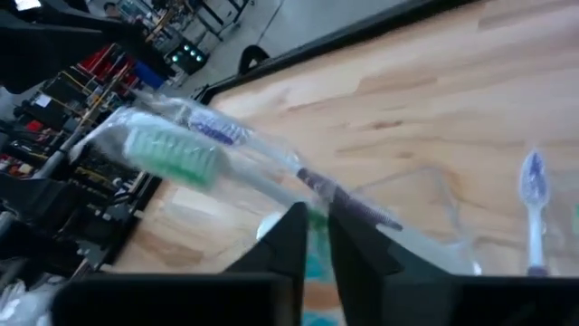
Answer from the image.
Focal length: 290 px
Operator: By how much should the gripper move forward to bring its tips level with the purple-bristled toothbrush @ (534,186)? Use millimetres.
Robot: 62 millimeters
Operator: Does the purple-bristled toothbrush @ (534,186) appear on the right-hand side relative to the gripper? Return a boolean.
Robot: true
